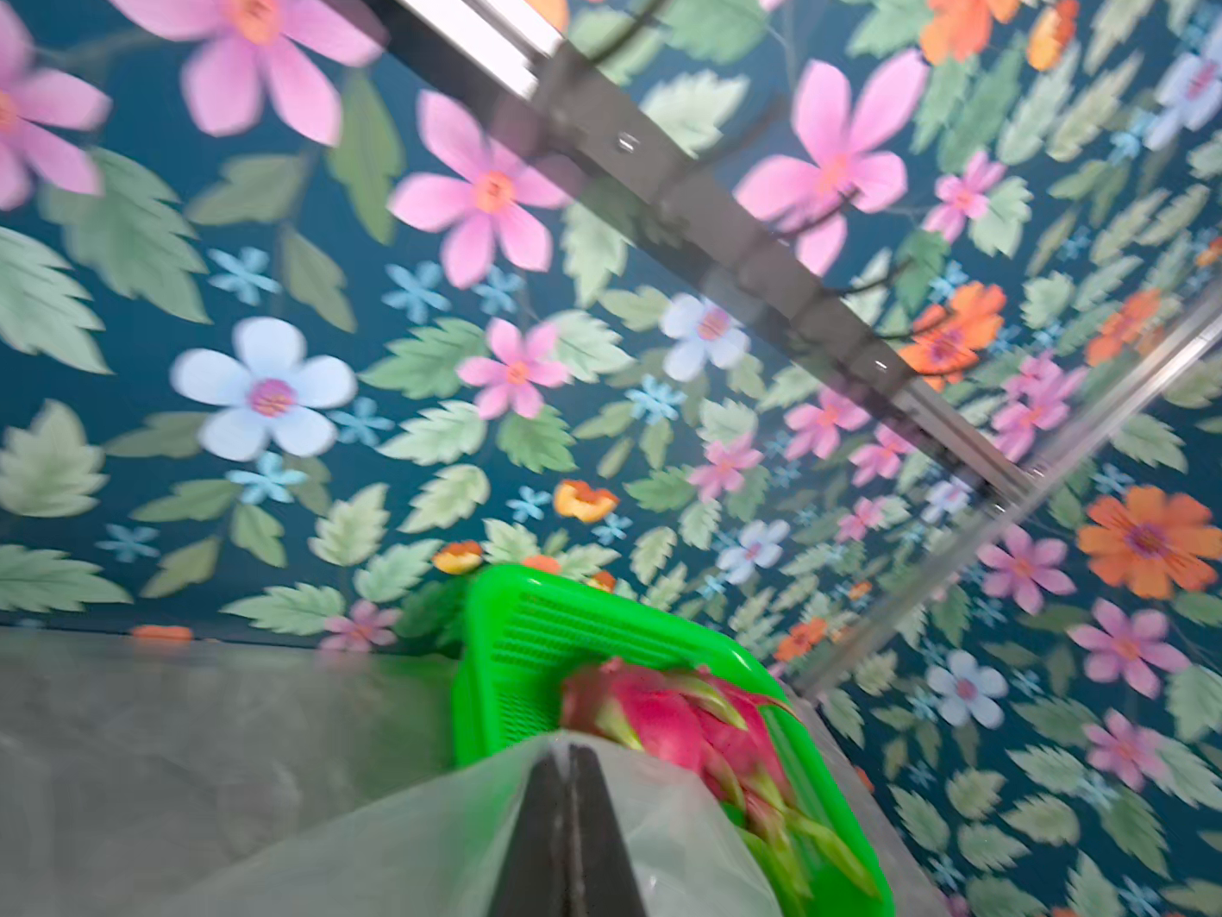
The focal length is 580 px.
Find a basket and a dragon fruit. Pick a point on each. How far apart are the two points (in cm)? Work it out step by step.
Basket: pixel (542, 624), depth: about 50.6 cm
Dragon fruit: pixel (686, 717), depth: about 47.0 cm
Difference across the image: about 13.4 cm
Depth difference = 50.6 - 47.0 = 3.6 cm
Straight-line distance = sqrt(difference across the image^2 + depth difference^2) = sqrt(13.4^2 + 3.6^2) = 13.9 cm
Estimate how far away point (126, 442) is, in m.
0.318
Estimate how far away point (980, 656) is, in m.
0.773
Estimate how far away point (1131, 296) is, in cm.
59.8
